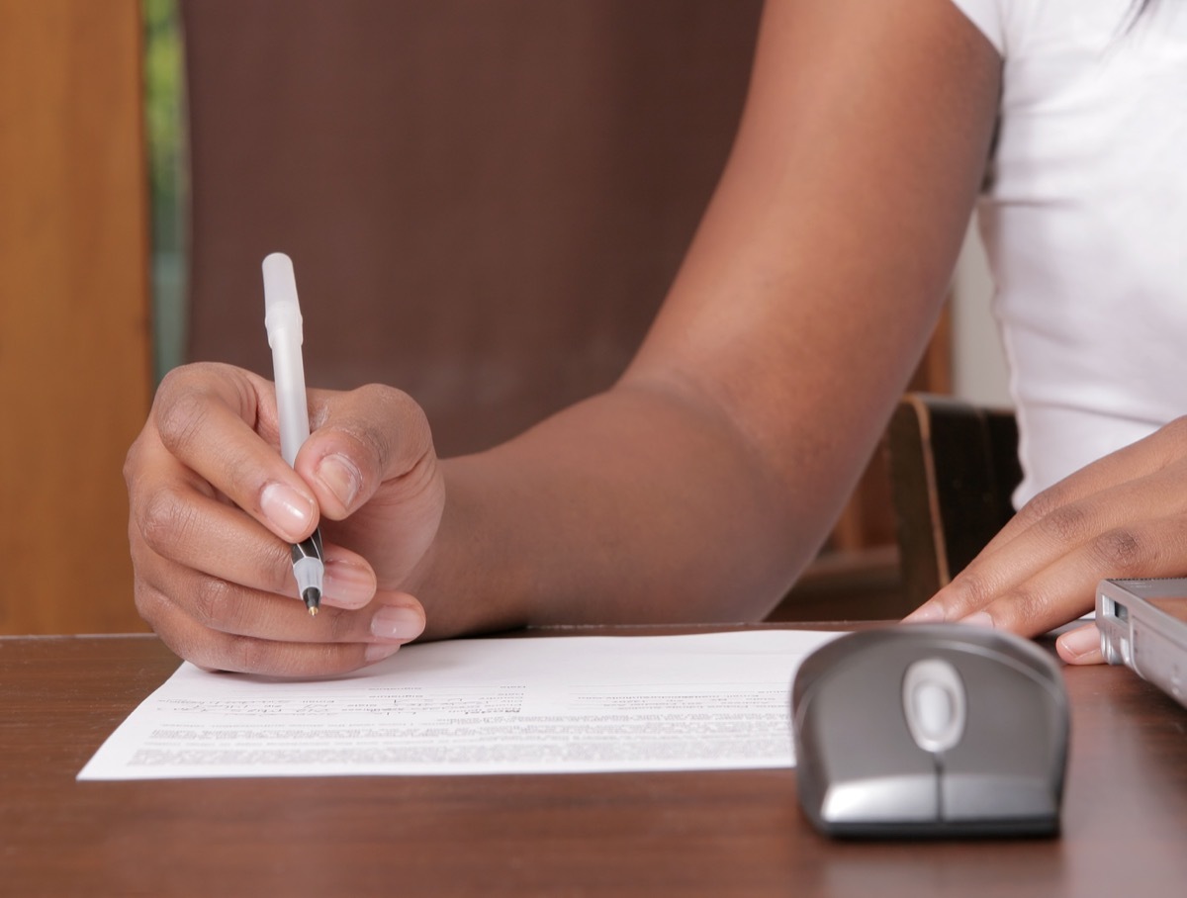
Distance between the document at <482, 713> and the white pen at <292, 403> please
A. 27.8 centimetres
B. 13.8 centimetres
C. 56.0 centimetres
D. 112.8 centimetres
B
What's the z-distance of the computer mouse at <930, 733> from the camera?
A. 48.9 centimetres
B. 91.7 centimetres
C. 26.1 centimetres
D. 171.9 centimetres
A
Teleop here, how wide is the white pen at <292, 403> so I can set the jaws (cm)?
0.9 centimetres.
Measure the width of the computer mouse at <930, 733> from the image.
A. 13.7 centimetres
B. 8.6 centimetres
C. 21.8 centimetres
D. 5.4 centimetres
D
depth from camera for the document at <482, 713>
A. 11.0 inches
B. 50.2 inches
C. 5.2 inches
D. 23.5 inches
D
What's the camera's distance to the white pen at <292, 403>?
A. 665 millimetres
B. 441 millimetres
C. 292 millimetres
A
